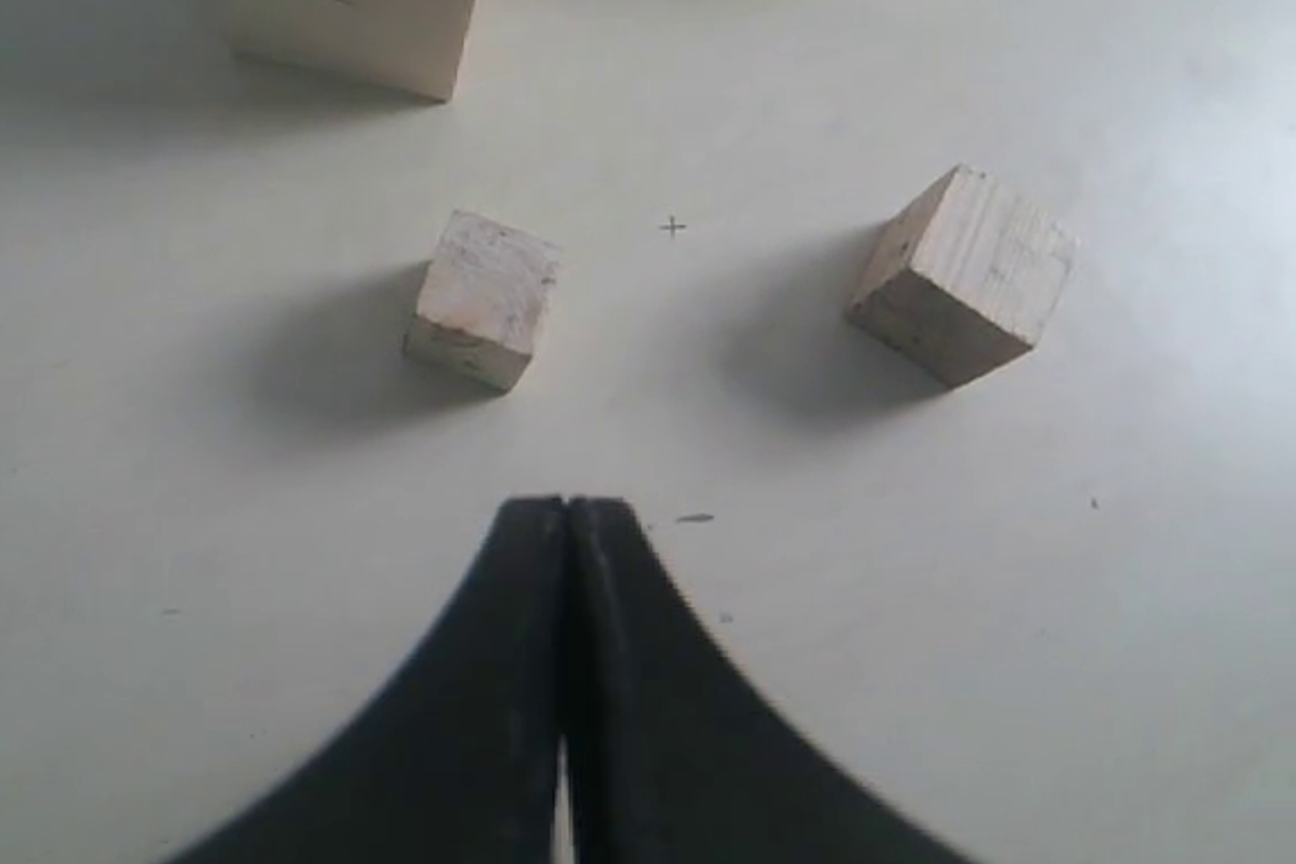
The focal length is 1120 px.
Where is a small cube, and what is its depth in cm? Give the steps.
Location: (965, 278)
Edge pixels: (912, 359), (1020, 199)
Span in pixels = √((1020 - 912)² + (359 - 199)²) = 193 px
Physical span ≈ 6.6 cm
Depth = focal length · physical span / span in pixels = 1120 · 6.6 / 193 = 38.3 cm
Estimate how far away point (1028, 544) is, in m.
0.39
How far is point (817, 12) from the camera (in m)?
0.46
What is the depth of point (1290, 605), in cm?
40.5
